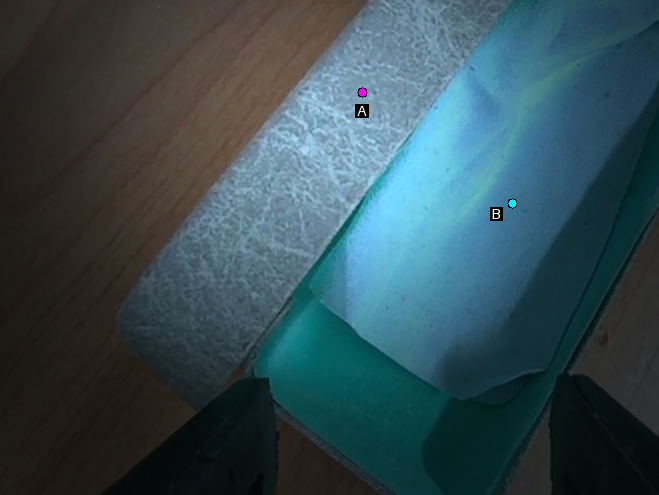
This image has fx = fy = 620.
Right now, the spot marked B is 8.8 centimeters from the gripper tips.
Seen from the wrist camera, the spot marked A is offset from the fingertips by 0.9 centimeters left.
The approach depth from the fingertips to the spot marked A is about 2.8 centimeters.
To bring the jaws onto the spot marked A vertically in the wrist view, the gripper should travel 4.3 centimeters up.
